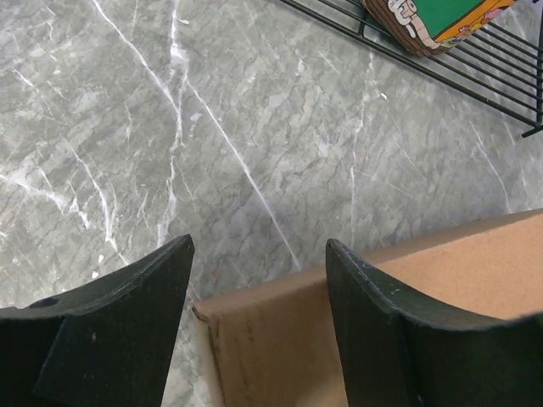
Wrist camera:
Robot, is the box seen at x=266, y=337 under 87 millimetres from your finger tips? Yes
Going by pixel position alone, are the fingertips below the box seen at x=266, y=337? No
